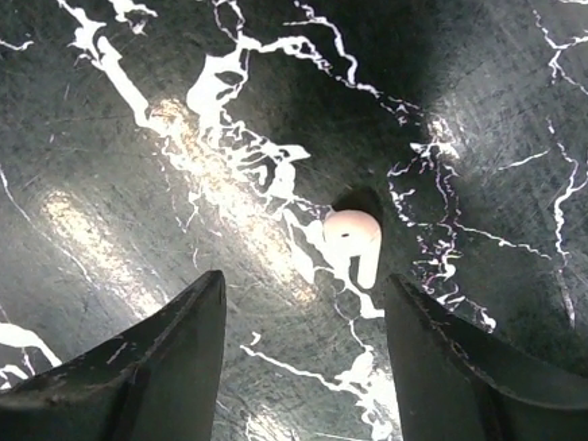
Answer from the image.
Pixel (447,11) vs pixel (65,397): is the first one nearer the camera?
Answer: no
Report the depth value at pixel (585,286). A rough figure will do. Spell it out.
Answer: seven inches
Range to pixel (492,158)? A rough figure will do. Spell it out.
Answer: six inches
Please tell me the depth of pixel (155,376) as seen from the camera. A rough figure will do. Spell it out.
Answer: three inches
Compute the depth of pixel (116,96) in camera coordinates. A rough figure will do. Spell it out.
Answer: seven inches
